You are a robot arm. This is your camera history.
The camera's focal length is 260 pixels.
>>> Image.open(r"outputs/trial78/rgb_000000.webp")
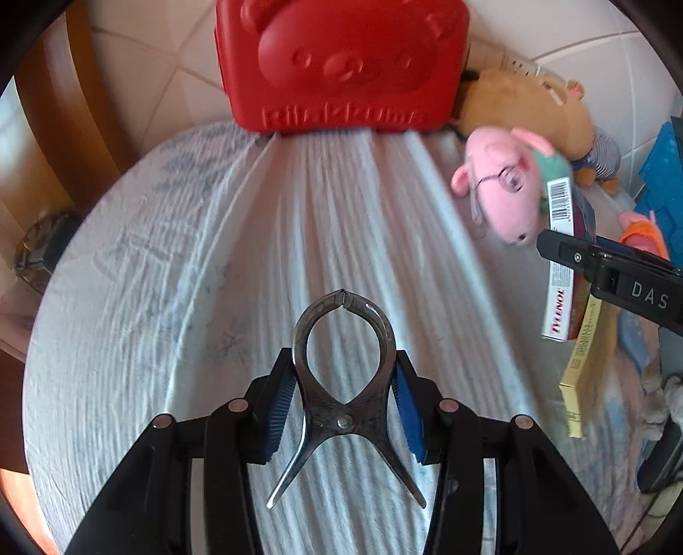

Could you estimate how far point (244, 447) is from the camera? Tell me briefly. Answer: Around 61mm.
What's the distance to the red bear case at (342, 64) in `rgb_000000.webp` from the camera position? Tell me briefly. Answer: That's 190mm.
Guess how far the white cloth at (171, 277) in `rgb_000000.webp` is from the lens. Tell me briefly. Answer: Its depth is about 188mm.
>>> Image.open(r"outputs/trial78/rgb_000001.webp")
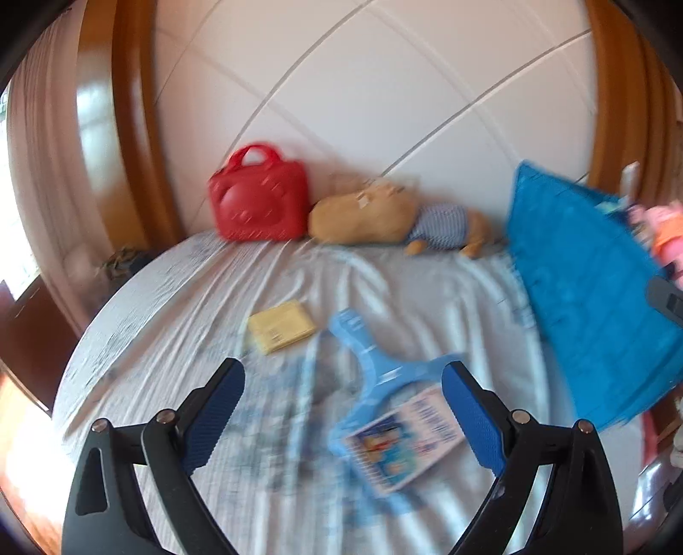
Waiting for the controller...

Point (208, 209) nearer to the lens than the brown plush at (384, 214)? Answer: Nope.
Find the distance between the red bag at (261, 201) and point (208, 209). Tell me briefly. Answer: I get 353mm.
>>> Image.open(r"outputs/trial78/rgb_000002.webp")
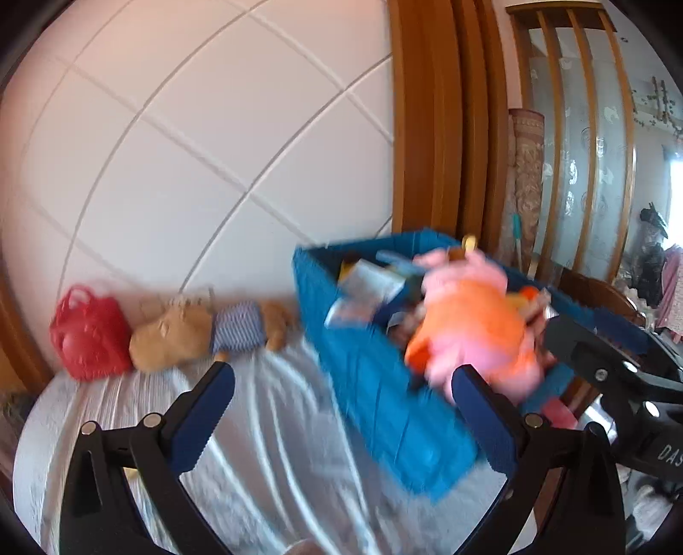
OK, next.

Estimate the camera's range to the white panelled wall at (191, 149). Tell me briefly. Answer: Roughly 540mm from the viewpoint.
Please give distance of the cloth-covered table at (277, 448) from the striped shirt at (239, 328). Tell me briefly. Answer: I'd say 338mm.
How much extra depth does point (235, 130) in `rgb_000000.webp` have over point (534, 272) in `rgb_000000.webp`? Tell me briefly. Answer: My estimate is 111mm.
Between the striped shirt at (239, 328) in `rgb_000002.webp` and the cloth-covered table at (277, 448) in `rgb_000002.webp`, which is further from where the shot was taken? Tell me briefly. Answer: The more distant is the striped shirt.
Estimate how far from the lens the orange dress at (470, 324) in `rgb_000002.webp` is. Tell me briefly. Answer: Maybe 219mm.
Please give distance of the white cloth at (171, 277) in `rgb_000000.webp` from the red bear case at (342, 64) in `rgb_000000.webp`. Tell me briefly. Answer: It's about 258mm.
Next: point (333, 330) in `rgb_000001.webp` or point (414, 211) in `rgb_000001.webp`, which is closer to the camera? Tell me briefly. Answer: Point (333, 330) in `rgb_000001.webp` is closest.
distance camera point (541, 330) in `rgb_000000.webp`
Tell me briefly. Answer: That's 172mm.
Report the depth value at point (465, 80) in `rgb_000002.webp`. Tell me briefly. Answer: I'd say 580mm.
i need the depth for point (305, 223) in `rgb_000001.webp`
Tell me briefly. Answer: 719mm or so.
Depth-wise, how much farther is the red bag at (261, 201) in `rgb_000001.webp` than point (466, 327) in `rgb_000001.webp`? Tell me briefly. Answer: by 179mm
